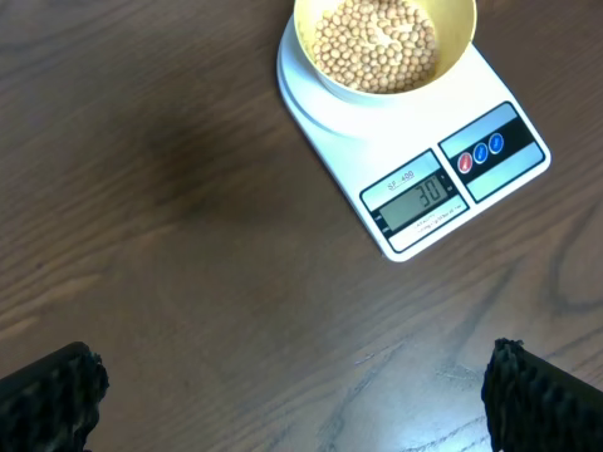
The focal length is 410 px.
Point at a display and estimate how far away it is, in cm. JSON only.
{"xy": [426, 193], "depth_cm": 31.0}
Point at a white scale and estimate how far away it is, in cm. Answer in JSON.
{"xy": [429, 157], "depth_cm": 31.2}
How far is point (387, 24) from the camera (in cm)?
30.6
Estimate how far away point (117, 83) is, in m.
0.36
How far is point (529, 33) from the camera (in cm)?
34.9
